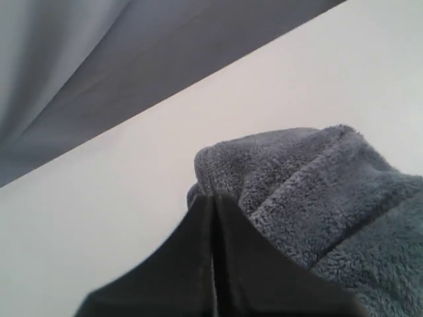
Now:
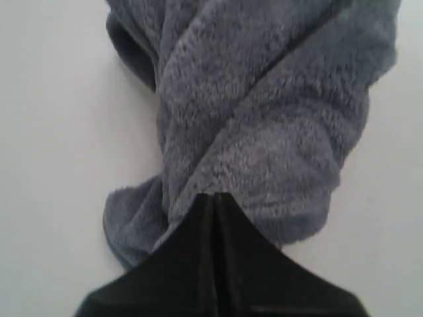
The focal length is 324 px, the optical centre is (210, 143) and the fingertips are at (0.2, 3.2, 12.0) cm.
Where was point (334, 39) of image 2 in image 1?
[386, 232]
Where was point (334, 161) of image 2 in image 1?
out of view
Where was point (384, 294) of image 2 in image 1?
out of view
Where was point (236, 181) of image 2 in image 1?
out of view
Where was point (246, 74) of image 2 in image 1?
[309, 251]
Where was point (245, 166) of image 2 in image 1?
out of view
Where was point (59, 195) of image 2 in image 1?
out of view
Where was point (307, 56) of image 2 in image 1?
[363, 243]
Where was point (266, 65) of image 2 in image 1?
[327, 246]
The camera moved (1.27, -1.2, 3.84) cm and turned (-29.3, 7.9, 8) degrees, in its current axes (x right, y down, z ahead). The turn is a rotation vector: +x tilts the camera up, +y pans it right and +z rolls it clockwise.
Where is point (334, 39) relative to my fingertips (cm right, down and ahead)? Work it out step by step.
Match in image 1: (386, 232)
Lens distortion: small
With the camera's turn undone = (386, 232) rotated by (29.3, -7.9, -8) degrees = (331, 41)
Shift in x = 331 − 334 = -3 px, too small to triangulate
Depth ≈ 16.0 cm
Right of the camera = (x − centre x) × depth ÷ focal length = (334 − 210) × 16.0 ÷ 324 = 6.1 cm
Down from the camera = (y − centre y) × depth ÷ focal length = (39 − 143) × 16.0 ÷ 324 = -5.1 cm
From the fingertips = (right, down, depth) − fingertips = (6.1, -5.1, 16.0) − (0.2, 3.2, 12.0) = (5.9, -8.3, 4.0) cm
Would the fingertips close on that exact spot? no
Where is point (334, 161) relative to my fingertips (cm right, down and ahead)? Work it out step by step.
Match in image 1: out of view, so can't triangulate
Depth ≈ 17.3 cm
Right of the camera = (x − centre x) × depth ÷ focal length = (334 − 210) × 17.3 ÷ 324 = 6.6 cm
Down from the camera = (y − centre y) × depth ÷ focal length = (161 − 143) × 17.3 ÷ 324 = 1.0 cm
From the fingertips = (right, down, depth) − fingertips = (6.6, 1.0, 17.3) − (0.2, 3.2, 12.0) = (6.4, -2.2, 5.3) cm
Would the fingertips close on that exact spot? no
